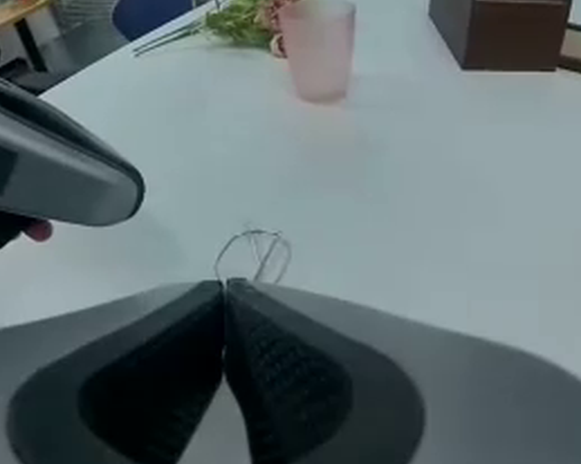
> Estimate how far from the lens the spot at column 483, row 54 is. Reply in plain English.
Its depth is about 347 mm.
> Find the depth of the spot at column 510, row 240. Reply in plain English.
Close to 231 mm.
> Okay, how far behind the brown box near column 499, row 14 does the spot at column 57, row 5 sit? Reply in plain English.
It's 1109 mm farther away.
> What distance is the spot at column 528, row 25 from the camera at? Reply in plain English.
It's about 308 mm away.
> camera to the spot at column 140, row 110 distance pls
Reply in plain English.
368 mm or so.
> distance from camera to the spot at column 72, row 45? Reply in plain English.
It's about 1642 mm away.
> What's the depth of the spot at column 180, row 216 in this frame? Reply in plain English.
Looks like 266 mm.
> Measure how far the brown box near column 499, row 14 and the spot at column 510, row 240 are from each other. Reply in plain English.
Best guess: 259 mm.
